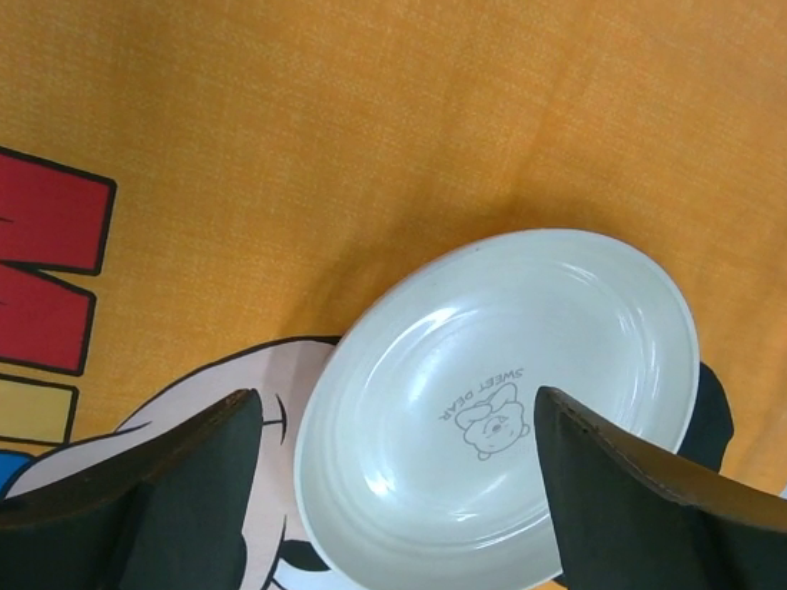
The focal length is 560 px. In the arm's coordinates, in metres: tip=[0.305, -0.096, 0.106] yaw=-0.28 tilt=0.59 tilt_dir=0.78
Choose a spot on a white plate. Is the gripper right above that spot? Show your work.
White plate: at (421, 496)
Going straight down, the gripper lands at: (330, 307)
Error right in the image ≈ 0.043 m
Error up in the image ≈ -0.106 m
Image right, in the arm's axes = (cos(yaw), sin(yaw)) = (cos(-0.28), sin(-0.28)) = (0.961, -0.276)
Image up, in the arm's axes = (-sin(yaw), cos(yaw)) = (0.276, 0.961)
Move = error right · image right + error up · image up = 0.043 · (0.961, -0.276) + (-0.106) · (0.276, 0.961) = (0.012, -0.114) m
New position = tip + move = (0.305, -0.096) + (0.012, -0.114) = (0.317, -0.210) m
Length of the move = √(0.012² + (-0.114)²) = 0.115 m
Lined up (within 0.02 m)? 0.115 ≥ 0.02, so no
